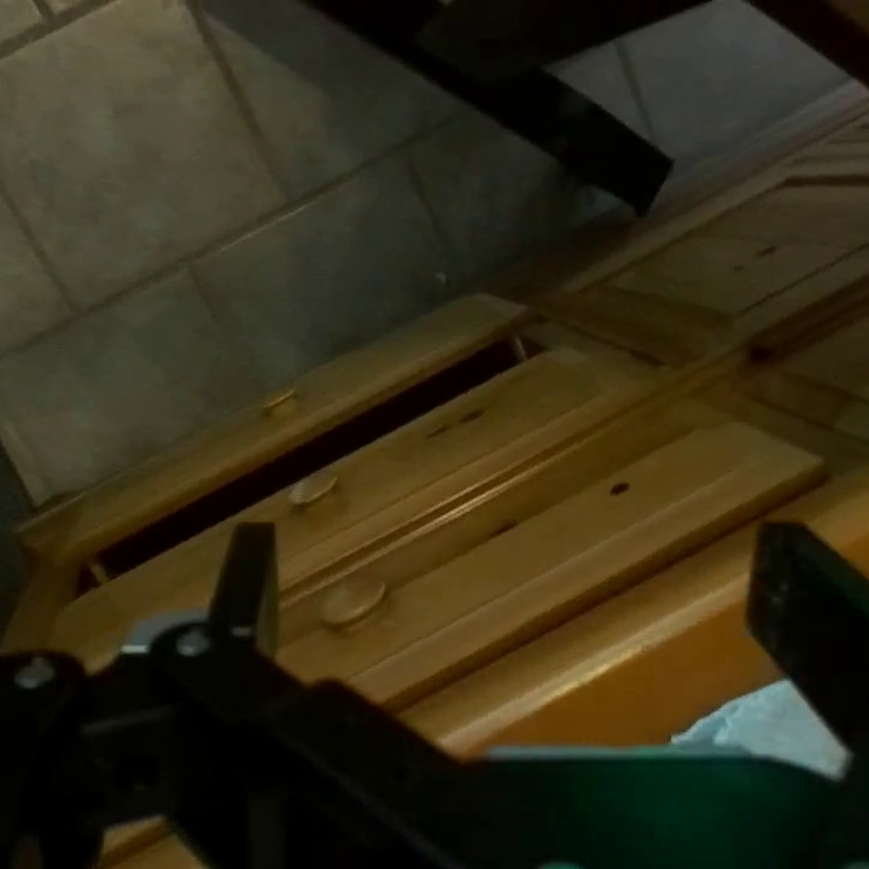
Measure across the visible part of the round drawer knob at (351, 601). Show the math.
Physical size ≈ 4.2 cm
Opposite edges: (324, 621), (380, 581)
Size in pixels = sqrt((380 - 324)^2 + (621 - 581)^2) = 69 px
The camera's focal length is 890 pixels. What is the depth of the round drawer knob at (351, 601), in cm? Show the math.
Distance from the camera = focal length * physical size / size in pixels = 890 * 4.2 / 69 = 54.2 cm
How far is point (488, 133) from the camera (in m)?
1.132
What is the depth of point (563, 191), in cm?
115.9
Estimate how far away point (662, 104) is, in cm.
116.1
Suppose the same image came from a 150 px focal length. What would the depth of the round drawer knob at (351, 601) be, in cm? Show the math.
Distance from the camera = focal length * physical size / size in pixels = 150 * 4.2 / 69 = 9.1 cm
